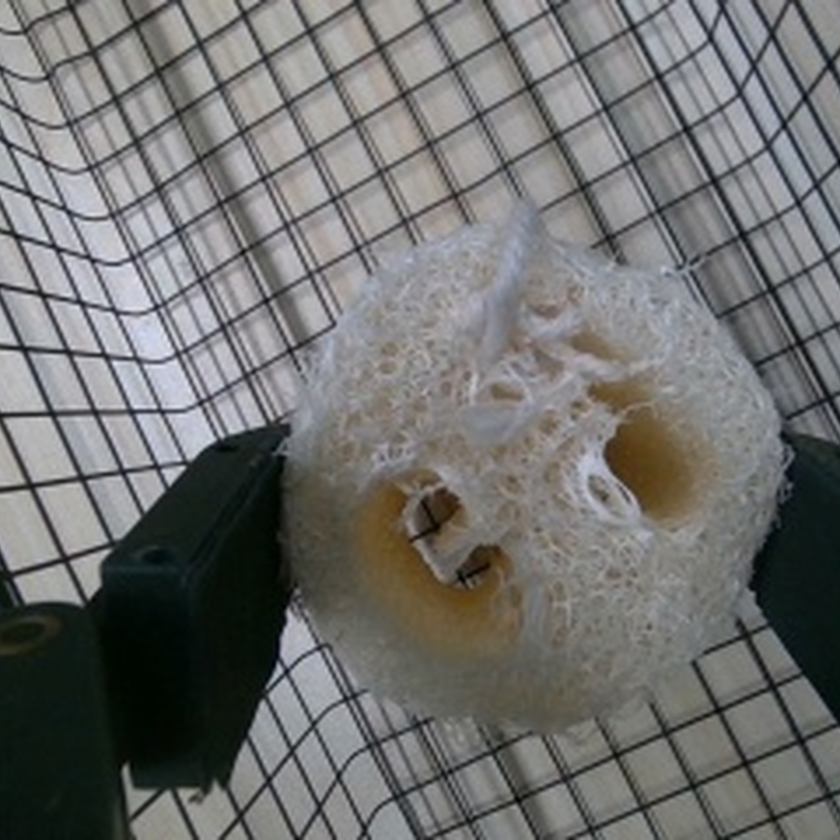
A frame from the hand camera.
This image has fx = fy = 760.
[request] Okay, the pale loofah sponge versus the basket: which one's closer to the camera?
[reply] The pale loofah sponge
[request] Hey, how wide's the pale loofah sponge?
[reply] 0.049 metres
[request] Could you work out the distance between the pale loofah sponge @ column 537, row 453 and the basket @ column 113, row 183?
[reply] 0.159 metres
